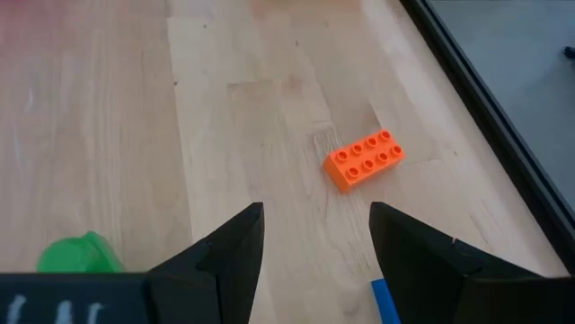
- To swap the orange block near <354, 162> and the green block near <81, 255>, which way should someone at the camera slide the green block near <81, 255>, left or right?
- right
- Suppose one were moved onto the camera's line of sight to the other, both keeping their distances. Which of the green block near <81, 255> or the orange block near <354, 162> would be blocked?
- the orange block
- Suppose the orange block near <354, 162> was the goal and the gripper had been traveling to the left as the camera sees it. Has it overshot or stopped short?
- overshot
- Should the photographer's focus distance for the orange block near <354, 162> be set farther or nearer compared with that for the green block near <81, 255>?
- farther
